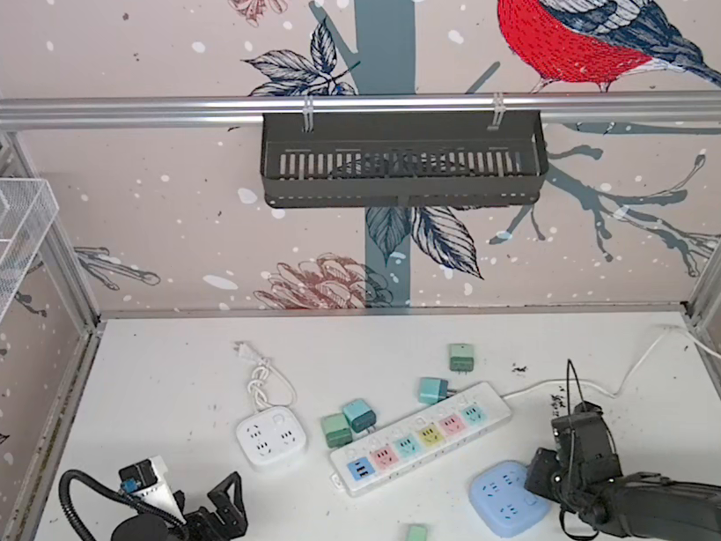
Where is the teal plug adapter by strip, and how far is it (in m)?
(430, 390), 1.090 m
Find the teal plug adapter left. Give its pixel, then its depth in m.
(361, 418), 1.055 m
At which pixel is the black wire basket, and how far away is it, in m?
(331, 163), 1.079 m
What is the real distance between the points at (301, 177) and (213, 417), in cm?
42.7
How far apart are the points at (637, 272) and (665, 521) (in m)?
0.719
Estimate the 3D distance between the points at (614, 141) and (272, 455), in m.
0.734
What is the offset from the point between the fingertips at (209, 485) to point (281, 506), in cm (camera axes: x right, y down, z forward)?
8.4, 5.3, 11.1
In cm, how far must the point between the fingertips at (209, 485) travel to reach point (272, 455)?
15.5
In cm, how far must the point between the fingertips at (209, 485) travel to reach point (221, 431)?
21.2
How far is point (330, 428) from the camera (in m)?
1.053
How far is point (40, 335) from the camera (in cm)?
114.2
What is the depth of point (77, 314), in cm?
124.3
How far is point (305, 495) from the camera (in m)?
0.987
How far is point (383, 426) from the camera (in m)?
1.044
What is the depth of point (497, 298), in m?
1.258
